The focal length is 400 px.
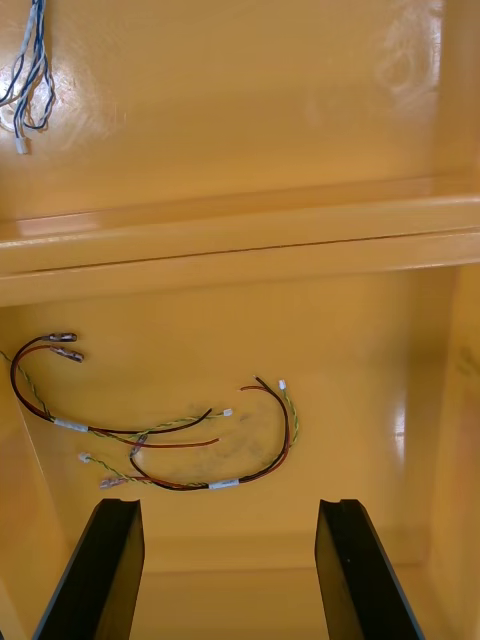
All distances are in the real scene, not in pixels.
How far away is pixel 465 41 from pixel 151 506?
0.358m

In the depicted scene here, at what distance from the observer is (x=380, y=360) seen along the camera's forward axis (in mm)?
261

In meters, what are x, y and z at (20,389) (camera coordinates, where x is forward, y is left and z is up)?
(0.274, 0.148, -0.049)

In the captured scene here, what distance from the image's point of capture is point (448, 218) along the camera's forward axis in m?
0.165

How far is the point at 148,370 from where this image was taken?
0.267 meters

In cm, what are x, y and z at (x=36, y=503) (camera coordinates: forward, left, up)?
(29.8, 14.9, -14.0)

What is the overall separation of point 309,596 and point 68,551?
0.204 m

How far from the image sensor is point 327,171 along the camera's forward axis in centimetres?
22.0

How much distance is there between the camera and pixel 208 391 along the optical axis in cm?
27.1

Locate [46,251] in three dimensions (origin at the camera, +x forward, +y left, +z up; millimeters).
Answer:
(177, 83, 31)

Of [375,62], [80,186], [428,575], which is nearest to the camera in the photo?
[375,62]

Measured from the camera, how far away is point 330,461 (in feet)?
0.953

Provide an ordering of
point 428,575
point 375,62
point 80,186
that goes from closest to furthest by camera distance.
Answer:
point 375,62 < point 80,186 < point 428,575

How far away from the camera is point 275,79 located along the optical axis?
204mm

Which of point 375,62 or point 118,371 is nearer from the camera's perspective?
point 375,62

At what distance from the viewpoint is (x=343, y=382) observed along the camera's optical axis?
10.51 inches

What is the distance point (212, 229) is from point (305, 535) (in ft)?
0.878

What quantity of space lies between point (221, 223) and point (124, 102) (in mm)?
100

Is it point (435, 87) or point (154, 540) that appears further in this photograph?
point (154, 540)

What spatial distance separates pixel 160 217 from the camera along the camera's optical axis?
189 millimetres

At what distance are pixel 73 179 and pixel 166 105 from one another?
0.067 meters

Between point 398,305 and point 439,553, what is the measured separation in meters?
0.200
